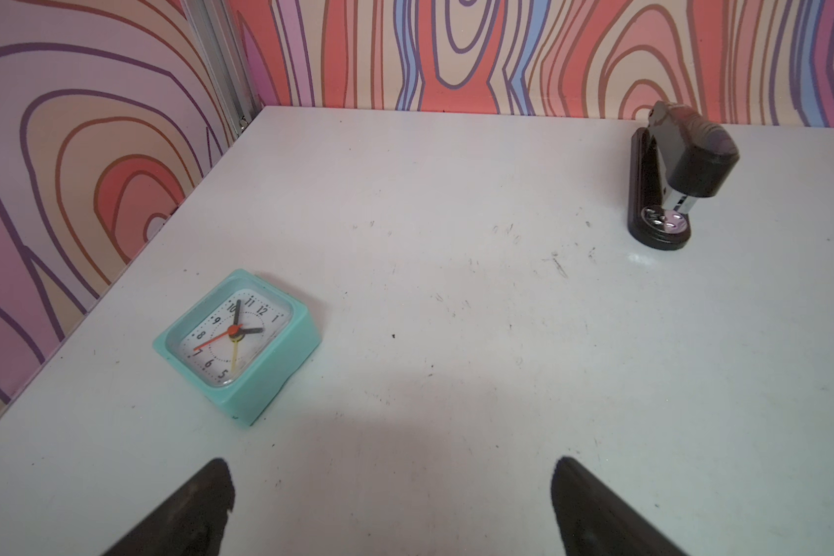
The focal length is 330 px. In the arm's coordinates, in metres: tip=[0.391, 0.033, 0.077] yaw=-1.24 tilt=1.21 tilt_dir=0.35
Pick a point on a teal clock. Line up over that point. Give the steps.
Teal clock: pixel (238, 338)
Where the gripper would land: (392, 526)
Error right in the picture ≈ -0.076 m
Error up in the picture ≈ 0.071 m
Picture right, in the arm's axes = (cos(yaw), sin(yaw)) = (cos(-1.24), sin(-1.24)) = (0.325, -0.946)
Picture up, in the arm's axes = (-sin(yaw), cos(yaw)) = (0.946, 0.325)
Move = error right * picture right + error up * picture up = -0.076 * (0.325, -0.946) + 0.071 * (0.946, 0.325) = (0.042, 0.095) m
Goal = tip + move = (0.391, 0.033) + (0.042, 0.095) = (0.433, 0.128) m
Length of the move = sqrt(0.042^2 + 0.095^2) = 0.104 m
Already lined up (within 0.02 m)? 0.104 >= 0.02, so no
